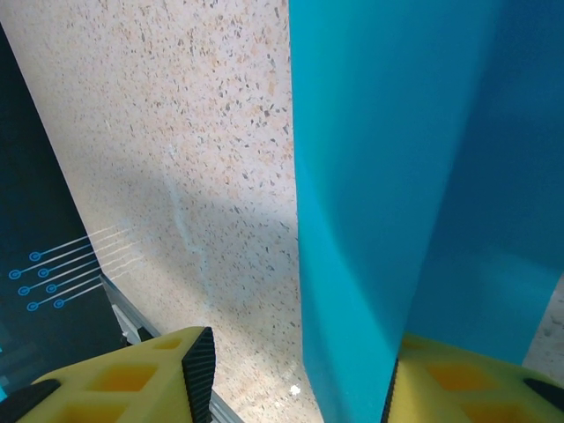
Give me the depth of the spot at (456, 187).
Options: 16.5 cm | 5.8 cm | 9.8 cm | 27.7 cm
9.8 cm
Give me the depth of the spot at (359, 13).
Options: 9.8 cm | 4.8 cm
9.8 cm
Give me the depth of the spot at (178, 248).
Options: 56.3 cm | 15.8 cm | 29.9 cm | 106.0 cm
29.9 cm
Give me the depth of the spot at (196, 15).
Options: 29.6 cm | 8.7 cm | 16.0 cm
16.0 cm
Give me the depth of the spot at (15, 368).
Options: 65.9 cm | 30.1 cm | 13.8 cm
65.9 cm
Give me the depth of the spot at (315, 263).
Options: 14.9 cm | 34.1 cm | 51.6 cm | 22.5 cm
14.9 cm
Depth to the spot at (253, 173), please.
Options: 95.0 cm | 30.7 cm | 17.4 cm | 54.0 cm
17.4 cm
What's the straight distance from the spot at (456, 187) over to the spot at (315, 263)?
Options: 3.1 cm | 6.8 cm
6.8 cm
